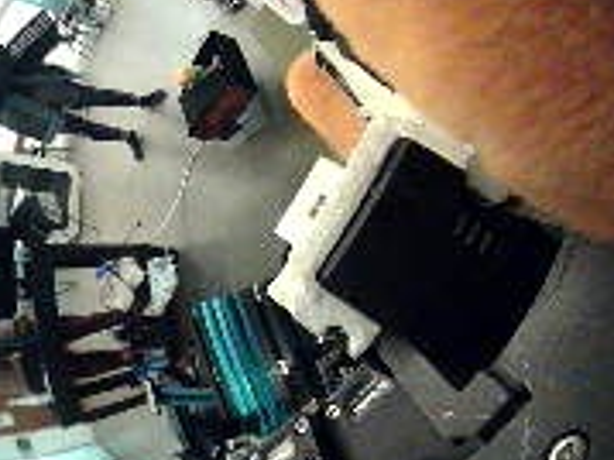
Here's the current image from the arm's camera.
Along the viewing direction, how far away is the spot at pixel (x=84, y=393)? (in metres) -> 0.911
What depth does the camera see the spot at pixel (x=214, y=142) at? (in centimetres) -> 144.1
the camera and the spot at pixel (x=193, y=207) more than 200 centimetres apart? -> no
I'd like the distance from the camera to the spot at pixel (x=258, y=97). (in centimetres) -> 129.2
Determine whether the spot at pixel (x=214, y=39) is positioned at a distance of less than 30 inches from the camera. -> no
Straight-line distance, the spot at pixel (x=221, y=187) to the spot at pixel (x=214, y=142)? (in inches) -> 11.9
